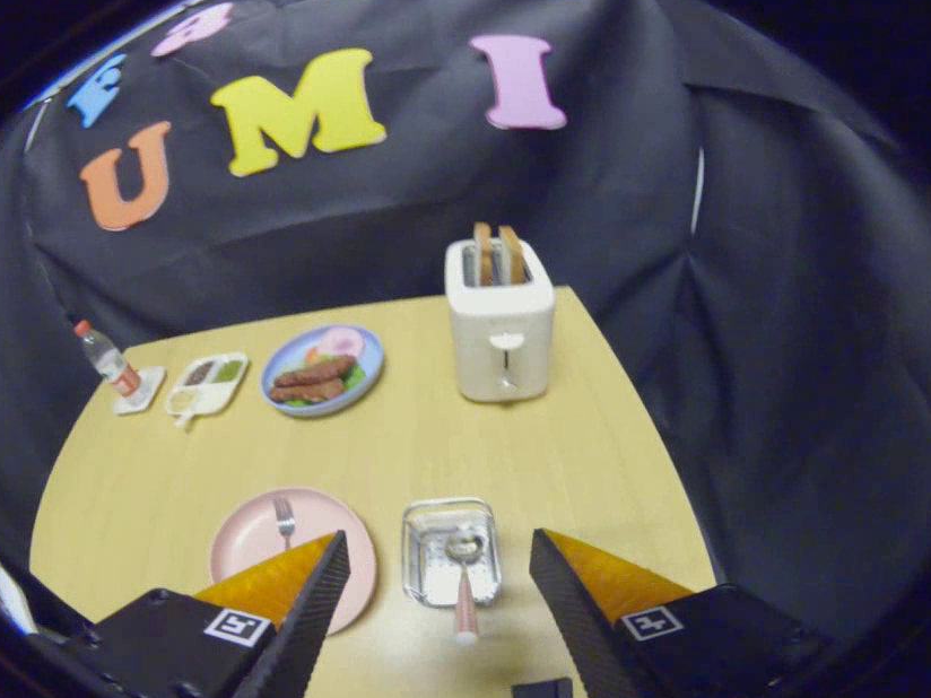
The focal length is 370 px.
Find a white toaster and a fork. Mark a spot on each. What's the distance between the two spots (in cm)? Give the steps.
White toaster: pixel (501, 321), depth ≈ 38.9 cm
Fork: pixel (285, 518), depth ≈ 36.6 cm
Offset across the image ≈ 35.9 cm
Depth offset = 38.9 - 36.6 = 2.3 cm
Distance = √(offset across the image² + depth offset²) = √(35.9² + 2.3²) = 36.0 cm
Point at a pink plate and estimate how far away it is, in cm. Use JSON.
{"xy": [245, 540], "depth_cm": 34.0}
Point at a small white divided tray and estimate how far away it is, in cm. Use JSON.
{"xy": [206, 385], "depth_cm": 53.9}
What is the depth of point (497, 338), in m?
0.402
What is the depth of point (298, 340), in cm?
59.8
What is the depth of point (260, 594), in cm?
7.8
